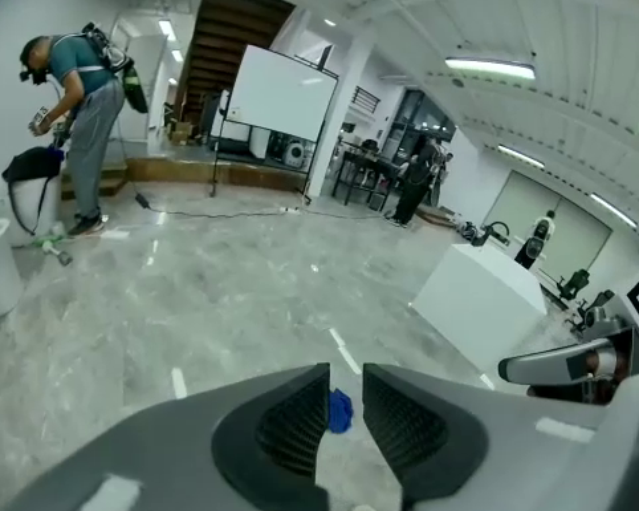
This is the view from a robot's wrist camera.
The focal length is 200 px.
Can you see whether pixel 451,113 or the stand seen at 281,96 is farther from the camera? pixel 451,113
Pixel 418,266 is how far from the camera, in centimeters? 213.8cm
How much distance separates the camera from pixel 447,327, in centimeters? 116.5cm
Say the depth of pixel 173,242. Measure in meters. 1.308m
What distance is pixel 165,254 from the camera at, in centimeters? 118.2cm
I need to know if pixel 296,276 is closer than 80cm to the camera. nope
